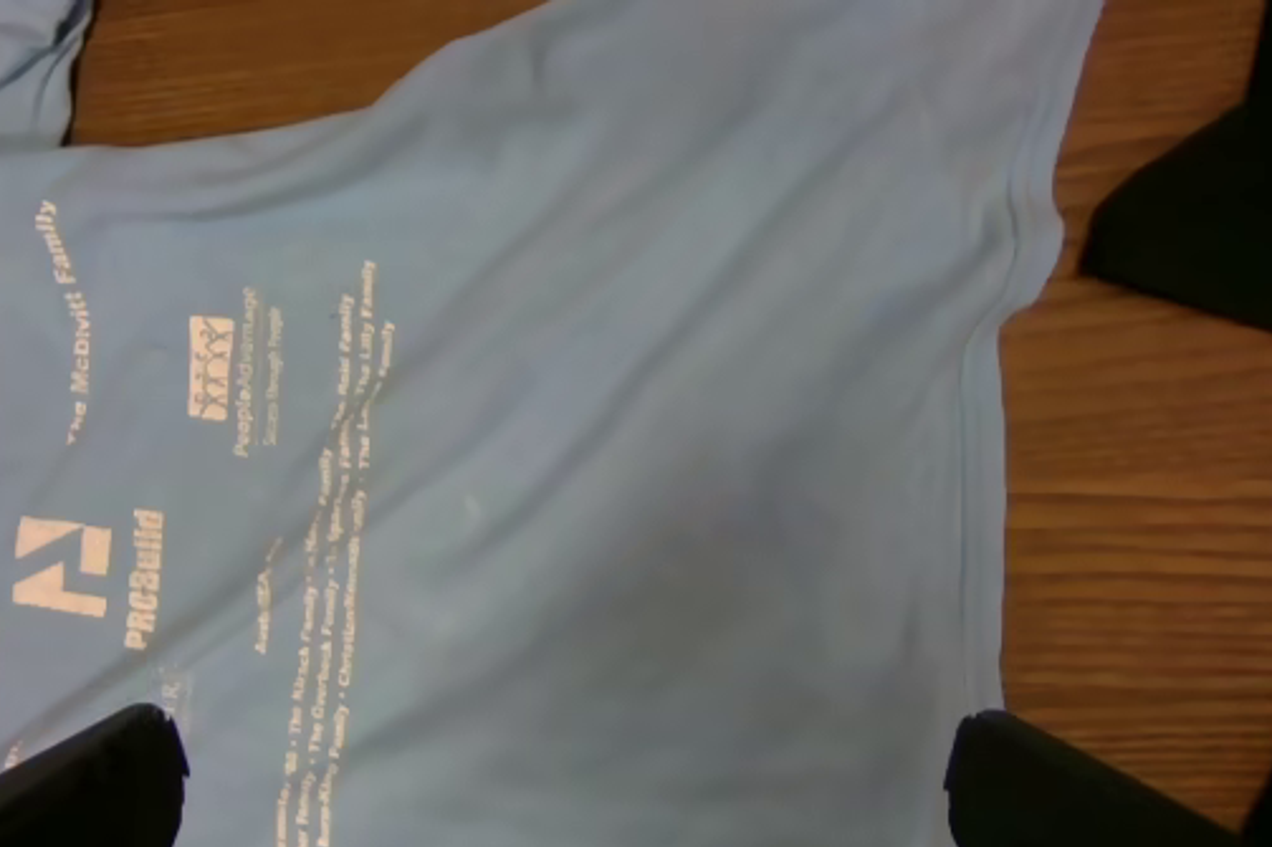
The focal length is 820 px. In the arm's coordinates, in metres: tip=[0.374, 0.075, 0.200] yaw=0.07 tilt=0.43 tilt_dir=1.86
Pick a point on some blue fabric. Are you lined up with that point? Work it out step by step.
Blue fabric: pixel (410, 431)
Where the gripper would land: (625, 544)
Error right in the image ≈ -0.081 m
Error up in the image ≈ 0.041 m
Image right, in the arm's axes = (cos(yaw), sin(yaw)) = (cos(0.07), sin(0.07)) = (0.998, 0.070)
Image up, in the arm's axes = (-sin(yaw), cos(yaw)) = (-0.070, 0.998)
Move = error right · image right + error up · image up = -0.081 · (0.998, 0.070) + 0.041 · (-0.070, 0.998) = (-0.084, 0.035) m
Goal = tip + move = (0.374, 0.075) + (-0.084, 0.035) = (0.290, 0.110) m
Length of the move = √((-0.084)² + 0.035²) = 0.091 m
Lined up (within 0.02 m)? 0.091 ≥ 0.02, so no
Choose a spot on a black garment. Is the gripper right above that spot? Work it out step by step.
Black garment: pixel (1237, 231)
Where the gripper would land: (625, 544)
Error right in the image ≈ 0.203 m
Error up in the image ≈ 0.107 m
Image right, in the arm's axes = (cos(yaw), sin(yaw)) = (cos(0.07), sin(0.07)) = (0.998, 0.070)
Image up, in the arm's axes = (-sin(yaw), cos(yaw)) = (-0.070, 0.998)
Move = error right · image right + error up · image up = 0.203 · (0.998, 0.070) + 0.107 · (-0.070, 0.998) = (0.195, 0.121) m
Goal = tip + move = (0.374, 0.075) + (0.195, 0.121) = (0.569, 0.196) m
Length of the move = √(0.195² + 0.121²) = 0.229 m
Lined up (within 0.02 m)? 0.229 ≥ 0.02, so no
